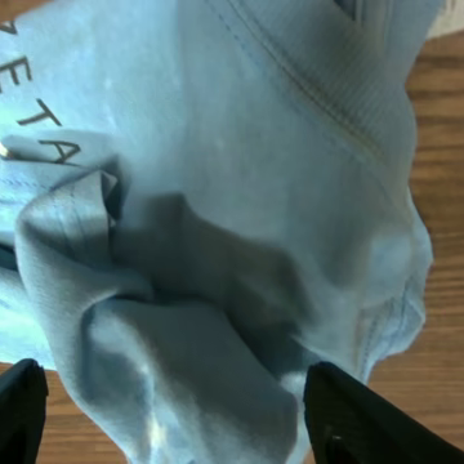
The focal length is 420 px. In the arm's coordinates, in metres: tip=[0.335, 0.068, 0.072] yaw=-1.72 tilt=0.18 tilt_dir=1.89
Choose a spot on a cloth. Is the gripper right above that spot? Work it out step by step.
Cloth: at (102, 200)
Going straight down, the gripper lands at: (201, 252)
Gap right in the image ≈ -0.034 m
Gap up in the image ≈ 0.017 m
Image right, in the arm's axes = (cos(yaw), sin(yaw)) = (cos(-1.72), sin(-1.72)) = (-0.149, -0.989)
Image up, in the arm's axes = (-sin(yaw), cos(yaw)) = (0.989, -0.149)
Move = gap right × image right + gap up × image up = -0.034 × (-0.149, -0.989) + 0.017 × (0.989, -0.149) = (0.022, 0.031) m
New position = tip + move = (0.335, 0.068) + (0.022, 0.031) = (0.357, 0.099) m
Length of the move = √(0.022² + 0.031²) = 0.038 m
Lined up (within 0.02 m)? 0.038 ≥ 0.02, so no
